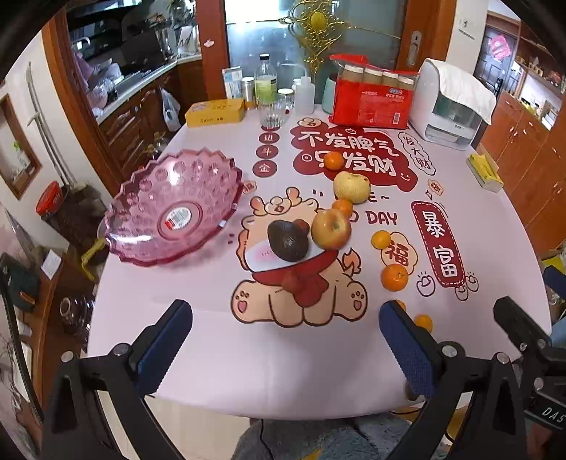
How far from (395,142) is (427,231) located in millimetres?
330

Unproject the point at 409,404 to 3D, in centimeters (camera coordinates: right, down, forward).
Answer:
(18.6, 25.3, 21.3)

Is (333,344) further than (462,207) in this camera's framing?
No

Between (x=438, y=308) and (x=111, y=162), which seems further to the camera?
(x=111, y=162)

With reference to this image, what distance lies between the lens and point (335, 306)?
31.0cm

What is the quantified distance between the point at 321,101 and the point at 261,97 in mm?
227

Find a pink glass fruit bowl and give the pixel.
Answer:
(175, 207)

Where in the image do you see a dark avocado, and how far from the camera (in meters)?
(287, 242), 0.322 meters

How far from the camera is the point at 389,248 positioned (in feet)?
1.210

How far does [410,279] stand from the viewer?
33.3 centimetres

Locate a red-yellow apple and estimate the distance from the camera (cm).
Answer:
[331,230], 33.1 cm

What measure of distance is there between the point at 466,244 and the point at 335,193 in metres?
0.324

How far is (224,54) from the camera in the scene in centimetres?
56.9

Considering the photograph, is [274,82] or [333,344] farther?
[274,82]

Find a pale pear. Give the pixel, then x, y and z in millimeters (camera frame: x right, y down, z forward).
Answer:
(352,187), at (124, -77, 387)

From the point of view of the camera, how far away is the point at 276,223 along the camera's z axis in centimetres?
34.7

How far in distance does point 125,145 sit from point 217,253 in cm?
134.7

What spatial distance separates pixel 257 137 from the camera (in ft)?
1.862

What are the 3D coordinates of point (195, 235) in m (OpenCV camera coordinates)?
(-0.155, 0.009, 0.375)

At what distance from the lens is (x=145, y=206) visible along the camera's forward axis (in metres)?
0.398

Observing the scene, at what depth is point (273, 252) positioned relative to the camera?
0.363 m
